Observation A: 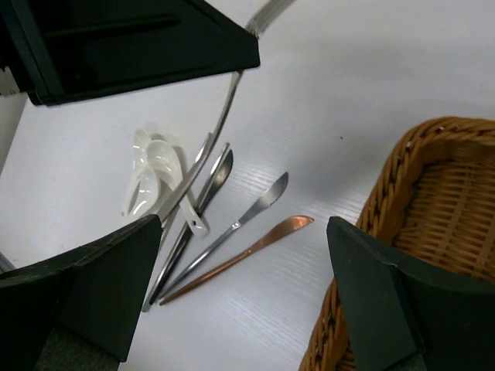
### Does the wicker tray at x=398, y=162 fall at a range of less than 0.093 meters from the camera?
No

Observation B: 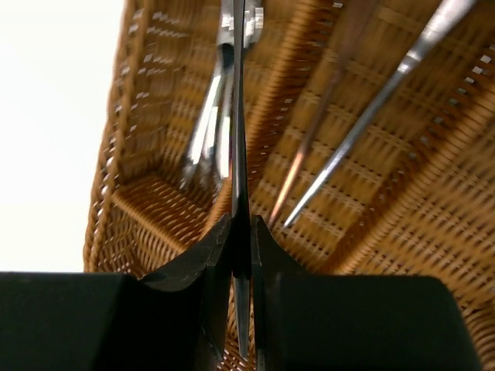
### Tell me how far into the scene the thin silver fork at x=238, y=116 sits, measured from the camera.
About 0.140 meters

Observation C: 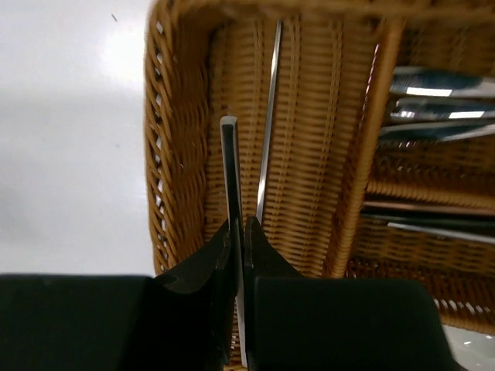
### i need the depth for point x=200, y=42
About 0.189 meters

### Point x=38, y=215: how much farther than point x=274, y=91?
About 0.095 meters

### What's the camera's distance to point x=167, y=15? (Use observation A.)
About 0.118 meters

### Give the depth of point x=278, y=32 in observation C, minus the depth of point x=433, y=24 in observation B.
0.034 meters

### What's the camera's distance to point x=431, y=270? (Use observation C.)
About 0.240 meters

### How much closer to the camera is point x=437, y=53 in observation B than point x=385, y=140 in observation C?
0.047 meters

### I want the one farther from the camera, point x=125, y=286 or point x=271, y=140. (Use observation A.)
Point x=271, y=140

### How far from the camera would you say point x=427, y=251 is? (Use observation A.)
About 0.242 meters

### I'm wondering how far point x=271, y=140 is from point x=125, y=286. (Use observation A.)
About 0.245 meters

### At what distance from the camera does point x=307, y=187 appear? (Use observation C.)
About 0.235 meters

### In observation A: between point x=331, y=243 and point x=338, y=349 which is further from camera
Point x=338, y=349

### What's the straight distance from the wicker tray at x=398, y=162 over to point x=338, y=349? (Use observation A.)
About 0.149 meters

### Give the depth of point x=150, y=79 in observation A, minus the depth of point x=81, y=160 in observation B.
-0.215 meters

